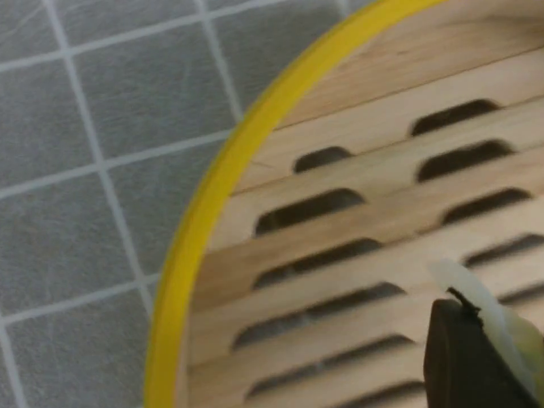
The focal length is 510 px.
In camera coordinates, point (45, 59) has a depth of 17.9 centimetres.
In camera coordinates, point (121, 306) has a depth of 17.5 centimetres.
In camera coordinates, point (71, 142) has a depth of 17.8 centimetres.
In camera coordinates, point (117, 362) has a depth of 17.3 centimetres.
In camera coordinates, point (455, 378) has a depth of 7.9 centimetres.
